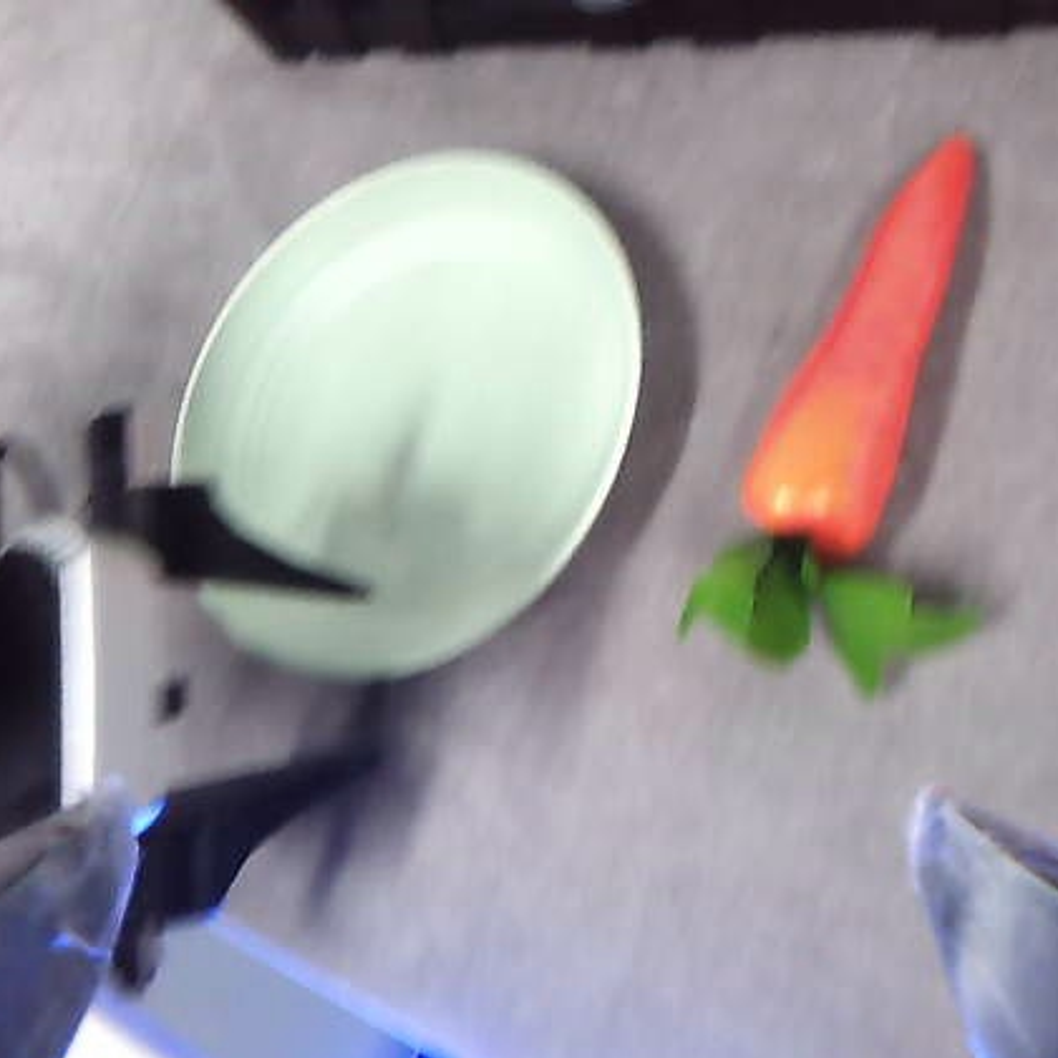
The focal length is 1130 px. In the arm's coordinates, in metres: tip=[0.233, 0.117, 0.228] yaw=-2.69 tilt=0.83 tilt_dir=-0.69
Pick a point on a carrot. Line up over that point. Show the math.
Carrot: pixel (852, 381)
Where the gripper would land: (845, 947)
Error right in the image ≈ 0.022 m
Error up in the image ≈ 0.156 m
Image right, in the arm's axes = (cos(yaw), sin(yaw)) = (cos(-2.69), sin(-2.69)) = (-0.900, -0.436)
Image up, in the arm's axes = (-sin(yaw), cos(yaw)) = (0.436, -0.900)
Move = error right * image right + error up * image up = 0.022 * (-0.900, -0.436) + 0.156 * (0.436, -0.900) = (0.048, -0.150) m
Goal = tip + move = (0.233, 0.117) + (0.048, -0.150) = (0.281, -0.033) m
Distance to move = sqrt(0.048^2 + (-0.150)^2) = 0.157 m
Lined up to begin with (within 0.02 m)? 0.157 >= 0.02, so no
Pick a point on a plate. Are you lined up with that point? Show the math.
Plate: pixel (424, 381)
Where the gripper would land: (845, 947)
Error right in the image ≈ -0.140 m
Error up in the image ≈ 0.211 m
Image right, in the arm's axes = (cos(yaw), sin(yaw)) = (cos(-2.69), sin(-2.69)) = (-0.900, -0.436)
Image up, in the arm's axes = (-sin(yaw), cos(yaw)) = (0.436, -0.900)
Move = error right * image right + error up * image up = -0.140 * (-0.900, -0.436) + 0.211 * (0.436, -0.900) = (0.218, -0.129) m
Goal = tip + move = (0.233, 0.117) + (0.218, -0.129) = (0.451, -0.012) m
Distance to move = sqrt(0.218^2 + (-0.129)^2) = 0.253 m
Lined up (within 0.02 m)? 0.253 >= 0.02, so no
